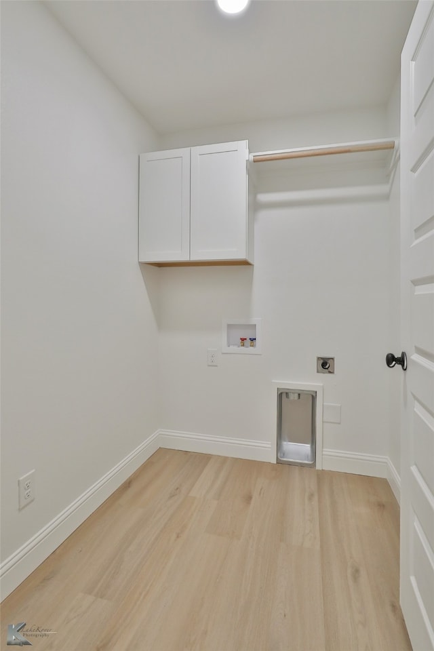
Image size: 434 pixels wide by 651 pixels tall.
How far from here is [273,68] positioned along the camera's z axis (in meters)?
1.78

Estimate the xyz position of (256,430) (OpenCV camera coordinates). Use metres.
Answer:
(0.29, 0.77, 2.38)

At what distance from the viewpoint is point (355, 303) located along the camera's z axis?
2.17m

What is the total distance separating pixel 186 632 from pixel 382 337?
1.85 m

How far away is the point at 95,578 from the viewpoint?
135 centimetres

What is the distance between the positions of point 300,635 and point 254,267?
6.35 feet

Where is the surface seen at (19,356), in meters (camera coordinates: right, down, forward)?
(-0.81, 0.13, 1.32)

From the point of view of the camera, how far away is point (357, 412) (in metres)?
2.19

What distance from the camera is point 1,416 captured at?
4.10ft

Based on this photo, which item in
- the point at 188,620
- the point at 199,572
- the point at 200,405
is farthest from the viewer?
the point at 200,405

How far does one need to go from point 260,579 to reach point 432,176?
5.27 feet

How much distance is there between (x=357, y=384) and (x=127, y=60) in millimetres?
2362

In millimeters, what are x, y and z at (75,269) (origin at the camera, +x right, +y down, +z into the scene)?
(-714, -283, 1629)

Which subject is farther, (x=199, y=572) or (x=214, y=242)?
(x=214, y=242)

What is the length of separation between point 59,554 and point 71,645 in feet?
1.53

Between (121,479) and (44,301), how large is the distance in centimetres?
125

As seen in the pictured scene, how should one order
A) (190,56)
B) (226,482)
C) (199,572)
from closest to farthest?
(199,572) < (190,56) < (226,482)

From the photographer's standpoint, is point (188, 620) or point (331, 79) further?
point (331, 79)

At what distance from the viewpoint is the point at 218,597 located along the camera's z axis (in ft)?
4.14

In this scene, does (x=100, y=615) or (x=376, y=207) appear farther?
(x=376, y=207)

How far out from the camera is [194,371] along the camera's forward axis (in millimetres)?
2504

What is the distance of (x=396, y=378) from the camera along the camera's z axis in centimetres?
194

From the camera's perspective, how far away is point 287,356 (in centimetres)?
231
